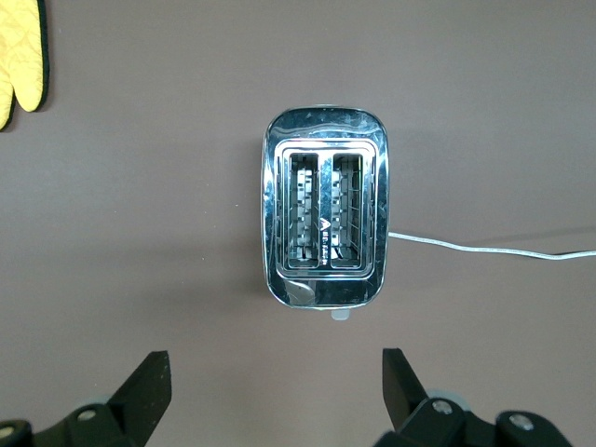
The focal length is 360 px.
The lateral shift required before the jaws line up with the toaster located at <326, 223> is 1.8in to the right.
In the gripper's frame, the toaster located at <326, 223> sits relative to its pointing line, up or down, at 1.1in up.
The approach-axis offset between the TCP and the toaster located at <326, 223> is 11.1in.
